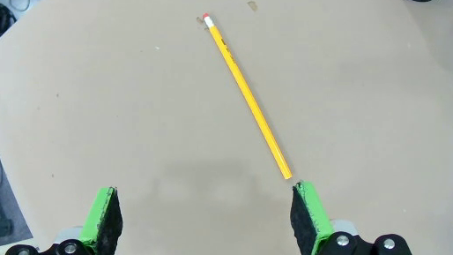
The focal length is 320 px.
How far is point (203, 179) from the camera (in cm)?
31.0
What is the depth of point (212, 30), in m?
0.32
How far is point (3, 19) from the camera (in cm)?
155.2
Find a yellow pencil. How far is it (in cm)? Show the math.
Position in the image: (214, 30)
Edges: (206, 13), (289, 177)
Size in pixels = √((289 - 206)² + (177 - 13)²) = 184 px
Actual size ≈ 18.5 cm
Depth = focal length · actual size / size in pixels = 320 · 18.5 / 184 = 32.2 cm
